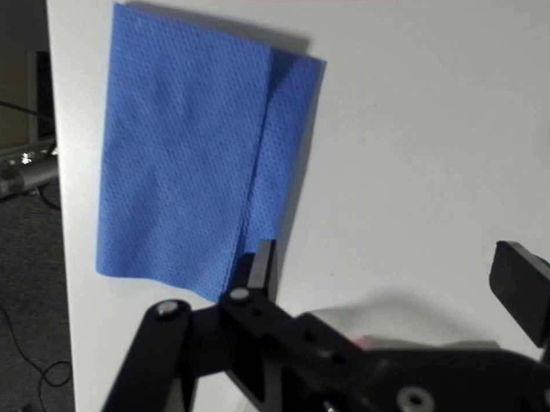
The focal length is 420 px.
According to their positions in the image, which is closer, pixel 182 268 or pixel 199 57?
pixel 199 57

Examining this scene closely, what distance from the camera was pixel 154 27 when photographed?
26.6 centimetres

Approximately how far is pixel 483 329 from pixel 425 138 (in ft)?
0.504

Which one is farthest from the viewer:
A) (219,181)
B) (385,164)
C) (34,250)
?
(34,250)

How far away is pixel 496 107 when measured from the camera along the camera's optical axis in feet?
0.826

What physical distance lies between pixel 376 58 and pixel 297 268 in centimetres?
15.9

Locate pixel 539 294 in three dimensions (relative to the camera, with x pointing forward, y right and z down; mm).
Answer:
(127, 84, 28)

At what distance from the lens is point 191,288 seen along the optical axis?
34.0 centimetres

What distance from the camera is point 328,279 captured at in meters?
0.317

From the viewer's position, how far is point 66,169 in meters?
0.334

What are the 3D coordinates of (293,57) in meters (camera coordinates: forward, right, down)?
(0.263, 0.012, -0.092)

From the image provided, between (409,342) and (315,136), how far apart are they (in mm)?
176

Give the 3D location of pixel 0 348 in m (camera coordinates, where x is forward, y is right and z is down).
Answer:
(1.473, -0.894, 0.468)

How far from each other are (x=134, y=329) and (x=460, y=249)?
276 millimetres

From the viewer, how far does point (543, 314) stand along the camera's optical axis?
0.126 metres

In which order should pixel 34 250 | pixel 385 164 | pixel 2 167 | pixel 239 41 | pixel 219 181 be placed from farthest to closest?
pixel 34 250 → pixel 2 167 → pixel 219 181 → pixel 385 164 → pixel 239 41

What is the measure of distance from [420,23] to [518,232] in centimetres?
15.2

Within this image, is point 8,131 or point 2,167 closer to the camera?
point 2,167

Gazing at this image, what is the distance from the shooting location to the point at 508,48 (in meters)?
0.240

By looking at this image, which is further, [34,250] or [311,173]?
[34,250]

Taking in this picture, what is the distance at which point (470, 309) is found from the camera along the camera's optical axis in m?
0.301

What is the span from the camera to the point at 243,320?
0.350ft

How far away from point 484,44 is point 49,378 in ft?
5.450
